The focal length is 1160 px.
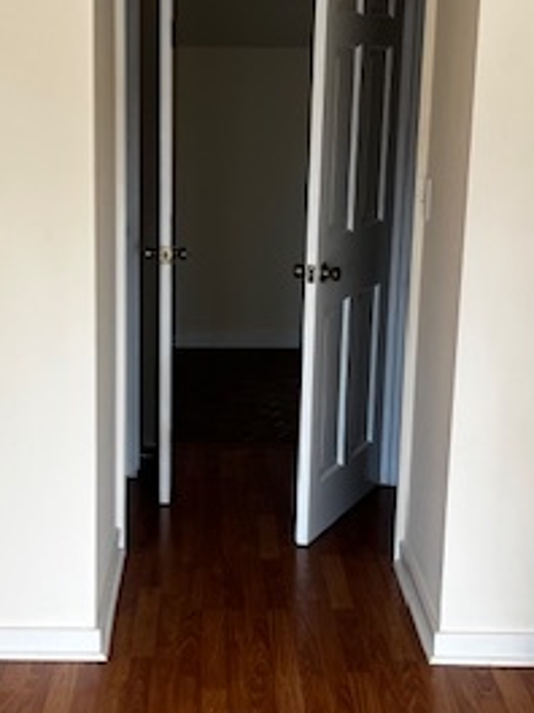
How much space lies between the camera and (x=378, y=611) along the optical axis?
3.44 metres

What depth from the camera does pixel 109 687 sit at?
116 inches

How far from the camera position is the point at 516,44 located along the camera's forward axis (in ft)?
9.25

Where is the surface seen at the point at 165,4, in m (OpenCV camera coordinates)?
(-0.34, -1.18, 3.86)

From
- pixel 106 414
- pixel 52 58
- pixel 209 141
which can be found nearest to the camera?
pixel 52 58

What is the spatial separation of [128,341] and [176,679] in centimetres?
156

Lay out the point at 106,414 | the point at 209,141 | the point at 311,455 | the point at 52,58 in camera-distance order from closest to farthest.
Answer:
the point at 52,58 < the point at 106,414 < the point at 311,455 < the point at 209,141

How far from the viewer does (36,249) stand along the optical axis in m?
2.83

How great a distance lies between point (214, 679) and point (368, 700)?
1.30 feet

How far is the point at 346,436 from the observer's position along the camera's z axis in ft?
13.5

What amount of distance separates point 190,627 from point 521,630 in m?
0.91

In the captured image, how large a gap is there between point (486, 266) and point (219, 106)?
3.56 m

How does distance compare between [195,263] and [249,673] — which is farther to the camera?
[195,263]

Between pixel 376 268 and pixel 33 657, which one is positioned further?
pixel 376 268

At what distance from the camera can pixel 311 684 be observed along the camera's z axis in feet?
9.86

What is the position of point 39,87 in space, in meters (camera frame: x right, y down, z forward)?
(-0.55, -0.64, 2.74)

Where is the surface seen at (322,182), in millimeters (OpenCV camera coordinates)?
(165, -530, 3555)

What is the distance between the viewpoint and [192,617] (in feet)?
11.0

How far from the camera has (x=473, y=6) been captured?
287 cm

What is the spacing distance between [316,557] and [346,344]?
0.72 m

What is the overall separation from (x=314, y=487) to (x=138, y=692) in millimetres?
1136

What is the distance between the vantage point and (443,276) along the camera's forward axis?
3.19 m
